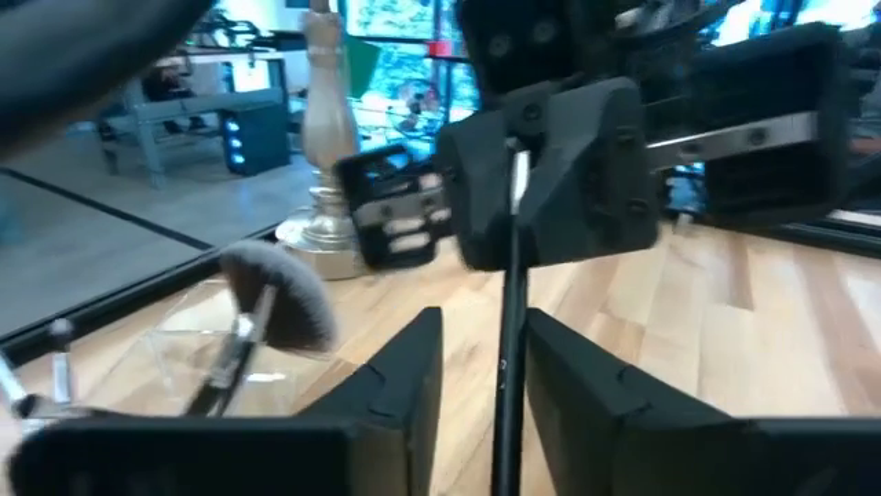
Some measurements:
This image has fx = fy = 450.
[INFO] the brush at (285, 321) offset from gripper (L/R): left: 0.084 metres
[INFO] viewer distance to the brush at (285, 321): 0.208 metres
